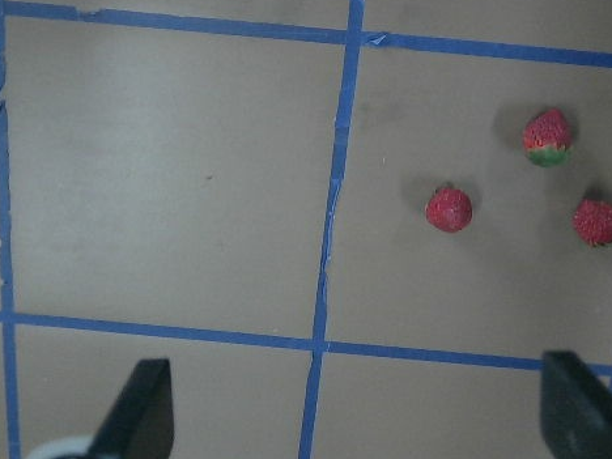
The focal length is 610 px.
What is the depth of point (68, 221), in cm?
45.1
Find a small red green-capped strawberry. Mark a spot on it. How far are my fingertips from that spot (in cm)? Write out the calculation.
Where the fingertips would meet: at (352, 368), depth ≈ 16.0 cm
Small red green-capped strawberry: at (547, 135), depth ≈ 40.0 cm
Ahead = object depth - fingertip depth = 40.0 - 16.0 = 24.0 cm
Right of the fingertips ≈ 14.7 cm
Down from the fingertips ≈ -6.7 cm
Distance = sqrt(ahead^2 + right^2 + down^2) = sqrt(24.0^2 + 14.7^2 + (-6.7)^2) = 28.9 cm
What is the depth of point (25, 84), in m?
0.425
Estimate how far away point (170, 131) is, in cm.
43.2
